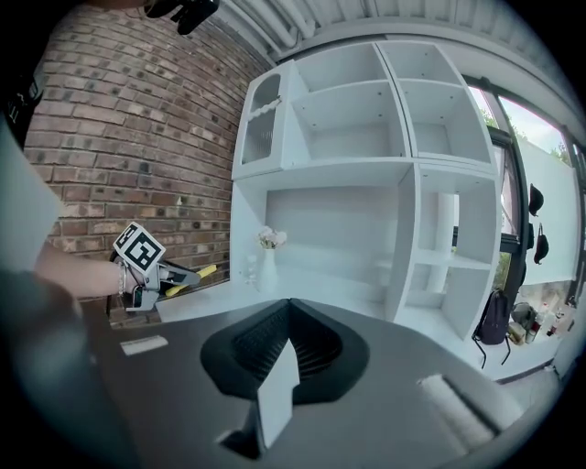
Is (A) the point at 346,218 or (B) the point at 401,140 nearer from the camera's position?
(B) the point at 401,140

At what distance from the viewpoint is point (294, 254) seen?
0.803 m

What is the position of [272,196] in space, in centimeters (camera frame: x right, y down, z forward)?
(-12.2, -22.6, 85.0)

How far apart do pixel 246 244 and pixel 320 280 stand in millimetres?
425

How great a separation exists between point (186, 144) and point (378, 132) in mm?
893

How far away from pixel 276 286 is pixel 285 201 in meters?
0.477

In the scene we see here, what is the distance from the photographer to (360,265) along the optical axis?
635 millimetres

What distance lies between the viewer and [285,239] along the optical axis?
21.72 inches

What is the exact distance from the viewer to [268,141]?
0.497m

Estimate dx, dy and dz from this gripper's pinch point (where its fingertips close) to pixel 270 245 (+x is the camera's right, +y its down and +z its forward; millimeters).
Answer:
(-80, -1, 452)

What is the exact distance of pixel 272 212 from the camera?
85.8 cm

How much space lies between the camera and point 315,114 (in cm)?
50.9

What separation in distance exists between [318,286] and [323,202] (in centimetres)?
42.5

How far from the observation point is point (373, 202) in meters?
0.591

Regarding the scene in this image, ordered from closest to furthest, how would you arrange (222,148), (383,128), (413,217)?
(413,217) → (383,128) → (222,148)

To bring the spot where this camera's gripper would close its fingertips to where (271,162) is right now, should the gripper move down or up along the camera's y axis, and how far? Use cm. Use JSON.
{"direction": "up", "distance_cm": 31.1}

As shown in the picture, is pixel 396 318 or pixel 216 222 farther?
pixel 216 222

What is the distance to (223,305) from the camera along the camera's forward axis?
45.0 centimetres

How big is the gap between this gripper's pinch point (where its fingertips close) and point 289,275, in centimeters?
64.6

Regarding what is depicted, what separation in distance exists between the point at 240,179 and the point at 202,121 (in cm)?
39.1

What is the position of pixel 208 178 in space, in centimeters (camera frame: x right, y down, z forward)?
(-42.6, -27.7, 61.7)

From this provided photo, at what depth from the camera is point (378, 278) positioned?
59.3 centimetres

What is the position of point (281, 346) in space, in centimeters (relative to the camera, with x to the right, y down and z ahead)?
(-0.8, 9.2, 9.3)

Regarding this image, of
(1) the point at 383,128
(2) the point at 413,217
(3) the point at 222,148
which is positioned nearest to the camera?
(2) the point at 413,217

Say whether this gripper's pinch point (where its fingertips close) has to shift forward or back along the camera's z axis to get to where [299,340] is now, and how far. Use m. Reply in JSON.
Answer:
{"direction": "back", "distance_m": 0.019}

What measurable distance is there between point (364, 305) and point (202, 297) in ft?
2.187

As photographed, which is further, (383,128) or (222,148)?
(222,148)
